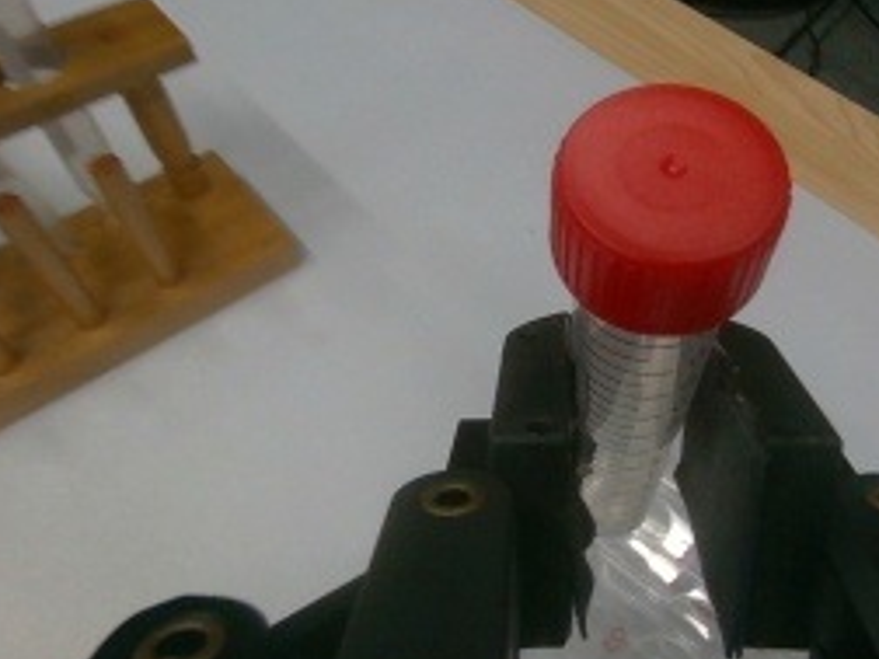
The red screw cap at pixel 667,165 — how wide is it in reality?
Answer: 16 millimetres
How far is the red screw cap at pixel 667,165 from me, looking through this camera?
Answer: 53 millimetres
